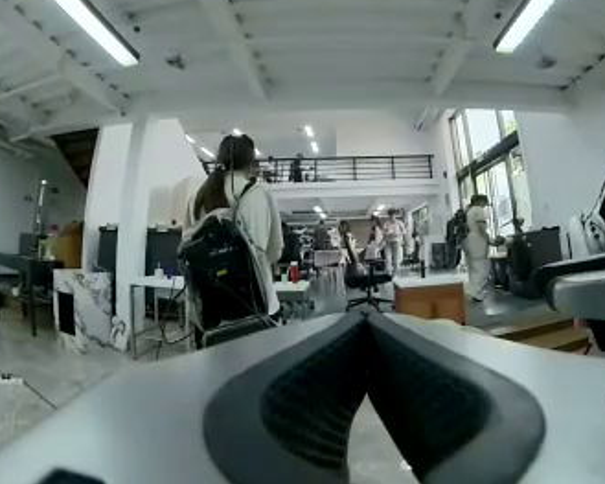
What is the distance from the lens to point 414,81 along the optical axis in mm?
2556

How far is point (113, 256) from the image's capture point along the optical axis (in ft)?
10.889

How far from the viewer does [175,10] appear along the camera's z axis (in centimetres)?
168.9

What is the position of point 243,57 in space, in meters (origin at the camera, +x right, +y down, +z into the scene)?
(-0.589, -1.582, 2.130)

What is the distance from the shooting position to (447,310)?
7.459 ft

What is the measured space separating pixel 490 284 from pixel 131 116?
5.751m

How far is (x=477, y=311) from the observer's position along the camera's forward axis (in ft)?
9.835

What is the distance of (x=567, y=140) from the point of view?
2481mm

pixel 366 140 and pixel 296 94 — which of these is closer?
pixel 296 94

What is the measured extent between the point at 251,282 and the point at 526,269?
138.95 inches

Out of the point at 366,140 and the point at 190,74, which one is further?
the point at 366,140

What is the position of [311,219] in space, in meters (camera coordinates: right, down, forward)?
(0.193, -0.479, 6.171)

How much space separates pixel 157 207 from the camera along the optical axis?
455.5cm

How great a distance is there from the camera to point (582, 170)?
2.348 m

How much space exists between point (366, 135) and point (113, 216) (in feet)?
15.330

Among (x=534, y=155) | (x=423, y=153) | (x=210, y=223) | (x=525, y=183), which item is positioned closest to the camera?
(x=210, y=223)

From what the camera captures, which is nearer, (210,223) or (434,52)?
(210,223)

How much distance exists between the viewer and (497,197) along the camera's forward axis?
488.7cm

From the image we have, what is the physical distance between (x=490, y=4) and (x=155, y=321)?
443.8 centimetres

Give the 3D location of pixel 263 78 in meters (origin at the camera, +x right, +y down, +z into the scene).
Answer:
(-0.480, -1.727, 2.679)

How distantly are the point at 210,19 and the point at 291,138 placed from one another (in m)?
4.093

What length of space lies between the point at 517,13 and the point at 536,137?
2992 millimetres

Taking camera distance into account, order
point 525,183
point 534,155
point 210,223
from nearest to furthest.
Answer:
point 210,223 → point 534,155 → point 525,183
